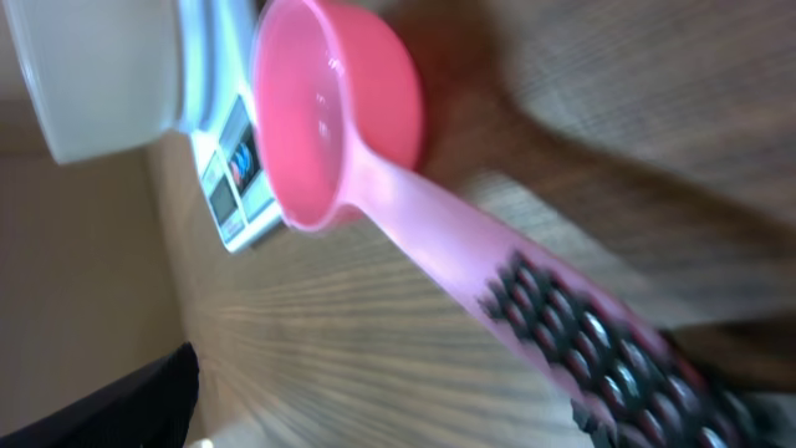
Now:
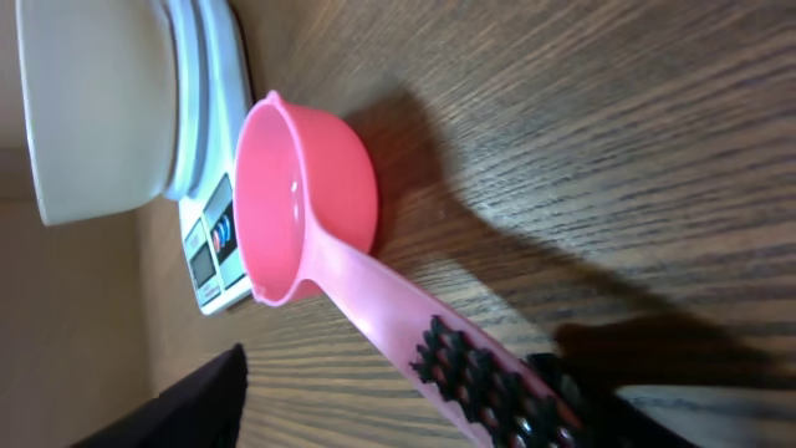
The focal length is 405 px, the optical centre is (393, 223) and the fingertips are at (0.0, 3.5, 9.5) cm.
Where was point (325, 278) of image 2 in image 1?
[370, 203]
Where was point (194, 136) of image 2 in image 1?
[200, 57]
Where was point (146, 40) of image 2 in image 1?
out of view
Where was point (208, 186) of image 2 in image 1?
[220, 113]
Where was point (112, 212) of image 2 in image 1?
[122, 149]
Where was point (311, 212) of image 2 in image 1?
[353, 127]
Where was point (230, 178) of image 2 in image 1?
[245, 99]
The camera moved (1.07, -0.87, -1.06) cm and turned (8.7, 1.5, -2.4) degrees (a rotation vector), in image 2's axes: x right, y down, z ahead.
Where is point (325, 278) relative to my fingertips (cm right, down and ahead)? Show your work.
Match in image 1: (370, 203)
Lens distortion: small
Without the rotation = (370, 203) rotated by (-8.7, -1.5, 2.4) degrees = (359, 263)
Disparity in x = 359 - 325 = 34 px
Pixels from centre = 359 - 393 = -34 px
Depth = (focal length * move right - pixels from centre * move ahead) / disparity = (405 * 1.07 - (-34) * (-1.06)) / 34 = (433.35 - 36.04) / 34 = 397.31 / 34 = 11.7 cm
Right of the camera = (x - centre x) * depth / focal length = (325 - 393) * 11.7 / 405 = -2.0 cm
Down from the camera = (y - centre y) * depth / focal length = (278 - 223) * 11.7 / 405 = 1.6 cm
From the fingertips = (right, down, depth) - fingertips = (-2.0, 1.6, 11.7) - (0.0, 3.5, 9.5) = (-2.0, -1.9, 2.2) cm
Would closing now pinch that exact spot? no
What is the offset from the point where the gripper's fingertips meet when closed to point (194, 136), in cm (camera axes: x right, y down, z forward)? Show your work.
Match in image 1: (200, 57)
Lens distortion: small
Without the rotation = (200, 57) rotated by (-8.7, -1.5, 2.4) degrees = (202, 116)
Disparity in y = 116 - 136 = -20 px
Pixels from centre = 116 - 223 = -107 px
Depth = (focal length * move down - pixels from centre * move ahead) / disparity = (405 * (-0.87) - (-107) * (-1.06)) / (-20) = (-352.35 - 113.42) / (-20) = -465.77 / (-20) = 23.3 cm
Right of the camera = (x - centre x) * depth / focal length = (194 - 393) * 23.3 / 405 = -11.4 cm
Down from the camera = (y - centre y) * depth / focal length = (136 - 223) * 23.3 / 405 = -5.0 cm
From the fingertips = (right, down, depth) - fingertips = (-11.4, -5.0, 23.3) - (0.0, 3.5, 9.5) = (-11.4, -8.5, 13.8) cm
Would closing now pinch that exact spot? no
